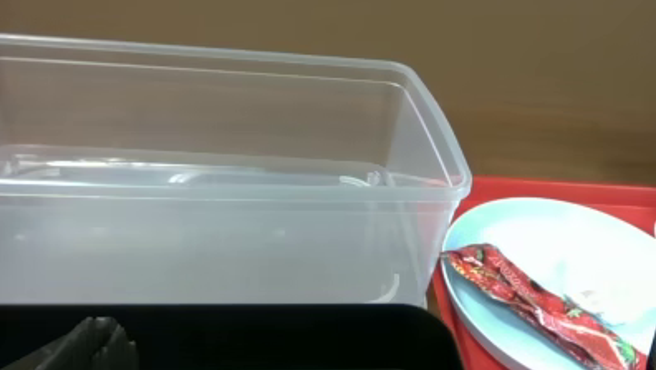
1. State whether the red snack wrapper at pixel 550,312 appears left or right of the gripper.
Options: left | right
right
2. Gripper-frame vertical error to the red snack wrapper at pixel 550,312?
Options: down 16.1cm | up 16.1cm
down 16.1cm
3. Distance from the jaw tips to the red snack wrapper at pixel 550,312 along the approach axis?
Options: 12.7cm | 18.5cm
18.5cm
